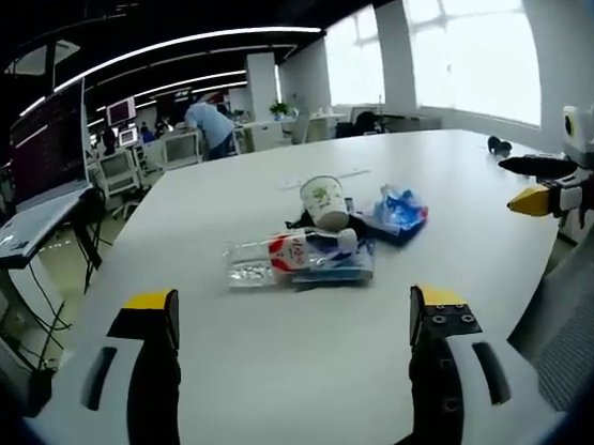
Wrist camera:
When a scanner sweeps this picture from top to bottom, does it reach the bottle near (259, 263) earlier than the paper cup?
no
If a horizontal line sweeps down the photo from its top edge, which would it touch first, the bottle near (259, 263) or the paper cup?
the paper cup
